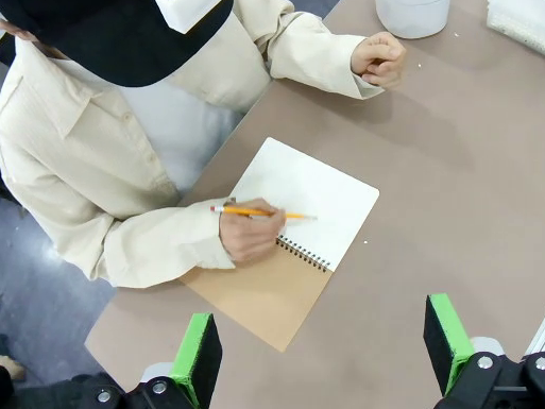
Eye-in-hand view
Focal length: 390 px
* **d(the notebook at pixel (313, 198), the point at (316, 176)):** 1.4 inches
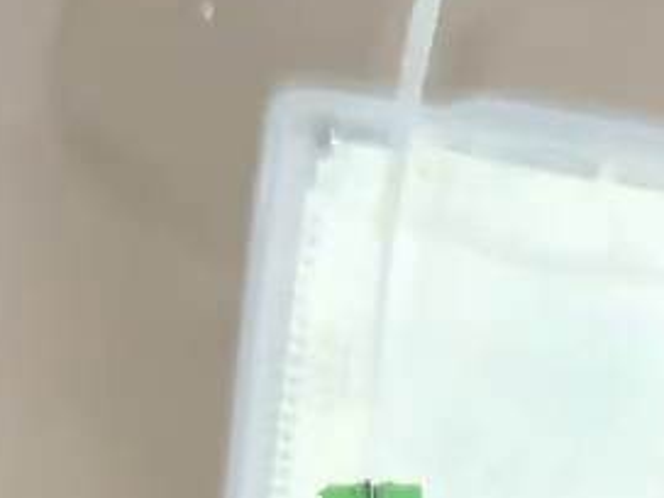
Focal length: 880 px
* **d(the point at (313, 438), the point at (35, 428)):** 5.5 inches
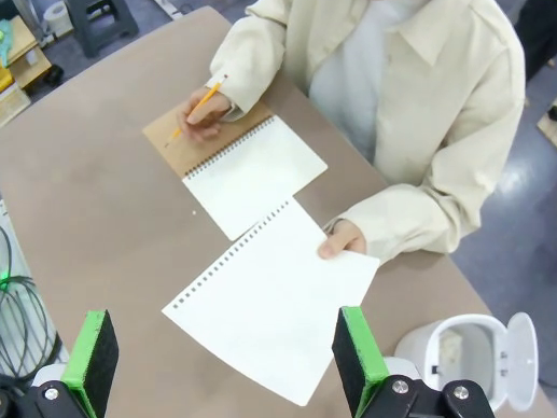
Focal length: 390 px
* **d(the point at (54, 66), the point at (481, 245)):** 89.7 inches
